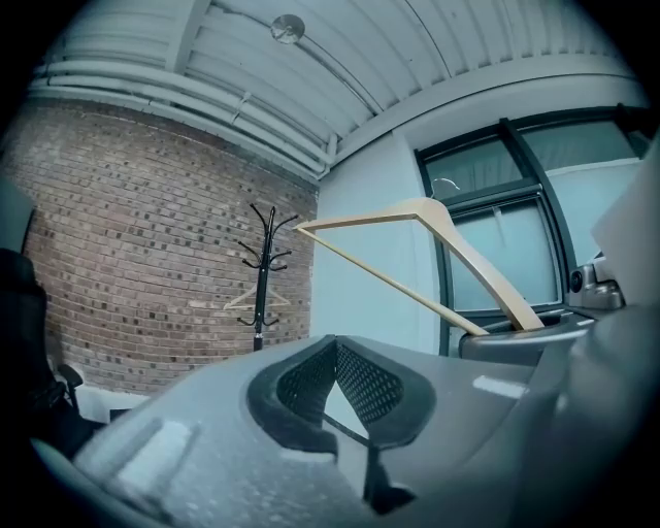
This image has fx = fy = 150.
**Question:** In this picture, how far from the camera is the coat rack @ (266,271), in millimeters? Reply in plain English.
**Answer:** Around 822 mm.

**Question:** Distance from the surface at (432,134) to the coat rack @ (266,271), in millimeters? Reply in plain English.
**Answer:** About 1726 mm, straight-line.

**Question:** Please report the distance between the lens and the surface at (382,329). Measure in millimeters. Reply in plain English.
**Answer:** It's roughly 963 mm from the lens.

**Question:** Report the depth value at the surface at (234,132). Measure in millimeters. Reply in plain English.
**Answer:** Roughly 958 mm from the viewpoint.

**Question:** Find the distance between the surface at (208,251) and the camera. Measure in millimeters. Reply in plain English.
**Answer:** The surface at (208,251) sits about 942 mm away.

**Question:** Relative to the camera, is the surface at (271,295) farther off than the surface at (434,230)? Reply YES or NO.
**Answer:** YES

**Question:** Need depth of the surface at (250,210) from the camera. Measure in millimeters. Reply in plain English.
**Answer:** That's 1189 mm.

